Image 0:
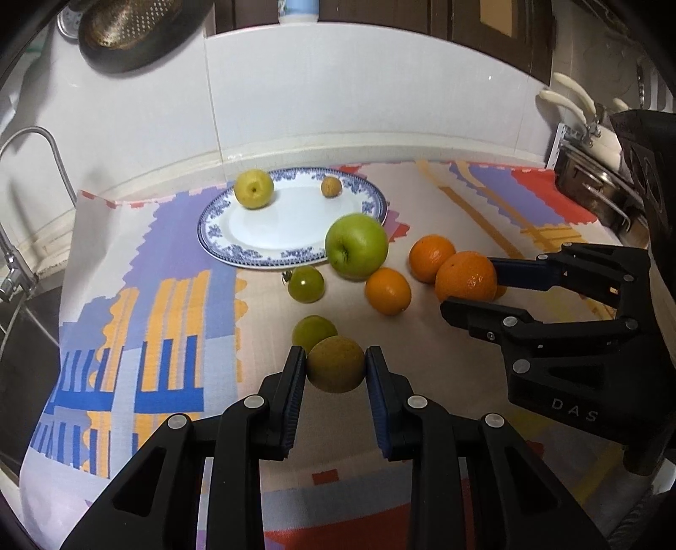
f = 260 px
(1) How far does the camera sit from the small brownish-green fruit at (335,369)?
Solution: 104 millimetres.
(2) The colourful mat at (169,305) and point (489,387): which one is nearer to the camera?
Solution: Point (489,387).
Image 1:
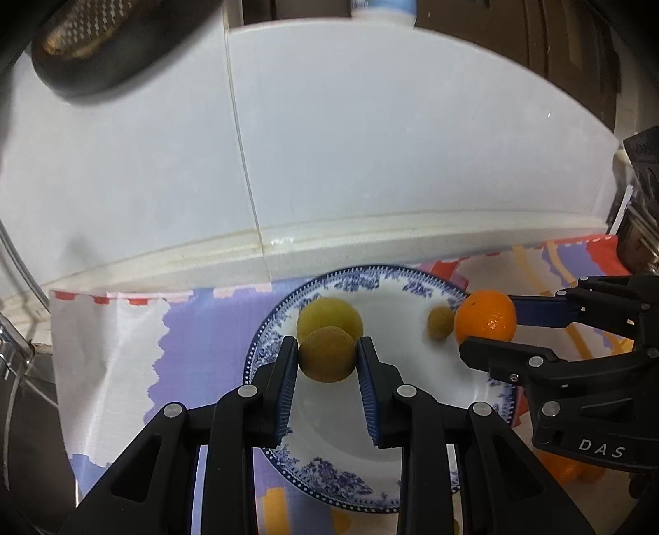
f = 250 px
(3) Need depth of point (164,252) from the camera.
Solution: 228 millimetres.
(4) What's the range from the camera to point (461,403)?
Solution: 156 millimetres.
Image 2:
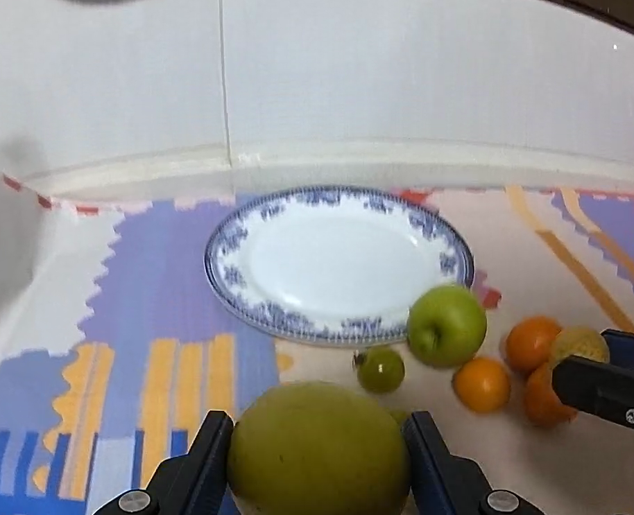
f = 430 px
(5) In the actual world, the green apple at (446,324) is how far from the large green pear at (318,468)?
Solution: 164 millimetres.
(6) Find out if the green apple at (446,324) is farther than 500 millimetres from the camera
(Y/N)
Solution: N.
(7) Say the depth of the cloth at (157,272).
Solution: 343 millimetres.
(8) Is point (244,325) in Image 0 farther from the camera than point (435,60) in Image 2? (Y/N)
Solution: N.
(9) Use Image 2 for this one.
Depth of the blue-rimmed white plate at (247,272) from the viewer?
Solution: 333 millimetres.
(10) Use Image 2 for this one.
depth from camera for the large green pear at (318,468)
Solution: 85 millimetres.
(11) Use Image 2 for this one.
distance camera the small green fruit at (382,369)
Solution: 235 millimetres.
